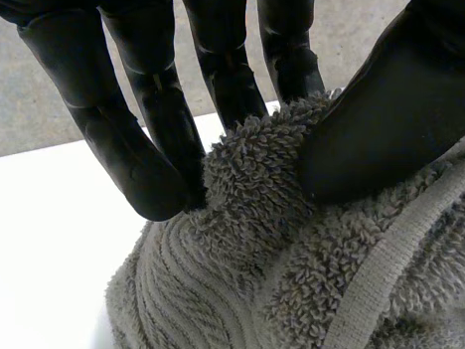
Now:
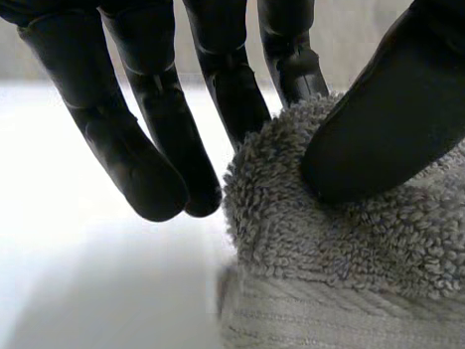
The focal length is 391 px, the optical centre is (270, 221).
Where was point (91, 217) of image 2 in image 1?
[16, 272]
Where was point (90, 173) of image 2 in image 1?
[19, 233]
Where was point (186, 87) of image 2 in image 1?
hidden
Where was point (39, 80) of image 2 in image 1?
out of view
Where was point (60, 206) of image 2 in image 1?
out of view
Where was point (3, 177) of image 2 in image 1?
out of view
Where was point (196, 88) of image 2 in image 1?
hidden
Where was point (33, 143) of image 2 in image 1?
out of view
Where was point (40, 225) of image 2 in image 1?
out of view
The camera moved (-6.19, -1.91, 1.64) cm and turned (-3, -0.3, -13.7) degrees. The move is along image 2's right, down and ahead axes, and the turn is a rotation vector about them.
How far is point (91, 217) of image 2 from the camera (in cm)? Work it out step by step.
In image 1: (16, 272)
Lens distortion: small
Corrected for the turn = (16, 272) rotated by (3, 0.3, 13.7) degrees = (17, 190)
Shift in x = 17 − 91 = -74 px
Pixels from centre = 17 − 270 = -253 px
Depth = (focal length × move right − pixels from centre × move ahead) ÷ shift = (391 × (-6.19) − (-253) × 1.64) ÷ (-74) = (-2420.29 − (-414.92)) ÷ (-74) = -2005.37 ÷ (-74) = 27.1 cm
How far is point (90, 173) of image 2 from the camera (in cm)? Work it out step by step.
In image 1: (19, 233)
Lens distortion: small
Corrected for the turn = (19, 233) rotated by (3, 0.3, 13.7) degrees = (28, 153)
Shift in x = 28 − 90 = -62 px
Pixels from centre = 28 − 270 = -242 px
Depth = (focal length × move right − pixels from centre × move ahead) ÷ shift = (391 × (-6.19) − (-242) × 1.64) ÷ (-62) = (-2420.29 − (-396.88)) ÷ (-62) = -2023.41 ÷ (-62) = 32.6 cm
